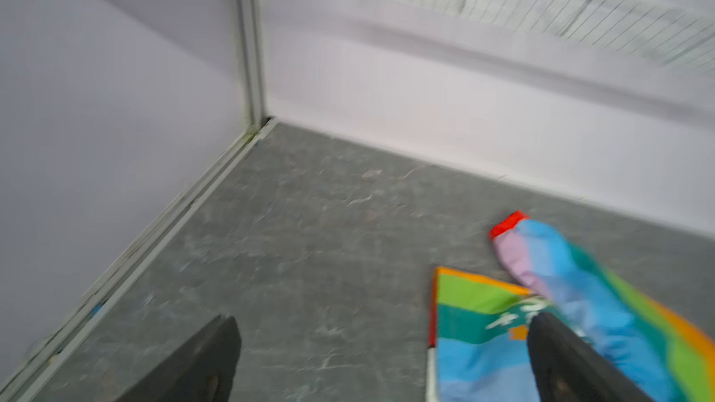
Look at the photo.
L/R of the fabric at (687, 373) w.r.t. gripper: right
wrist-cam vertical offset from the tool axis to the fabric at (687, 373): down: 9 inches
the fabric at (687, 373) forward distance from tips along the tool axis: 5 inches
